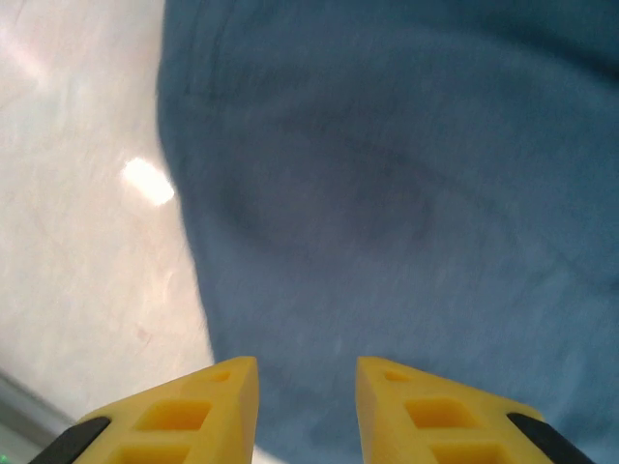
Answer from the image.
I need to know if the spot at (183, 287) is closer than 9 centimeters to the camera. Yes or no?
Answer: No.
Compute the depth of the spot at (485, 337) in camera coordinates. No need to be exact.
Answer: Around 14 centimeters.
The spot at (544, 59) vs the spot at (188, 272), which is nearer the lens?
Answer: The spot at (544, 59).
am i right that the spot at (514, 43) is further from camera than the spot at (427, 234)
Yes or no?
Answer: No.
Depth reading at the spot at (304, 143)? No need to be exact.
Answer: Around 11 centimeters.
